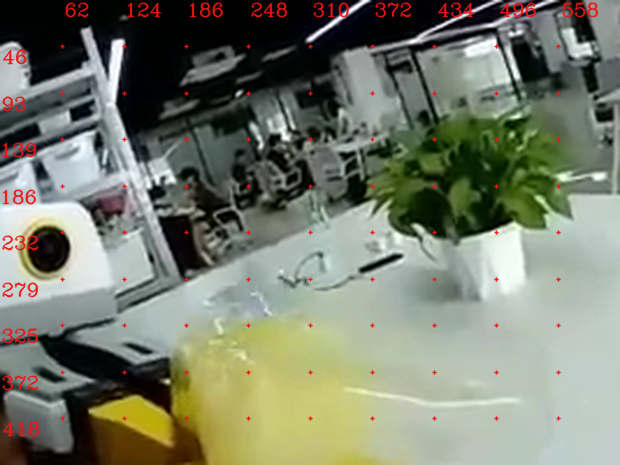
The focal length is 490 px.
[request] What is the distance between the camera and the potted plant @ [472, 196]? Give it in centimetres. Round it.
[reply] 73
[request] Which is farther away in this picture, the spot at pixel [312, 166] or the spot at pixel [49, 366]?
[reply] spot at pixel [312, 166]
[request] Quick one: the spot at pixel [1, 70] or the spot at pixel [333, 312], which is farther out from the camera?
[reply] spot at pixel [1, 70]
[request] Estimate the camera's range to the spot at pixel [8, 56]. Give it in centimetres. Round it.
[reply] 208
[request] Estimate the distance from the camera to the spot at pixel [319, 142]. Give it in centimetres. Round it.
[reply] 573
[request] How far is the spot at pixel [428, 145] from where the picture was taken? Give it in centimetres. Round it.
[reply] 80
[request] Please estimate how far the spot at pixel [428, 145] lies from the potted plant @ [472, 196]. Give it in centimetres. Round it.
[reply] 12
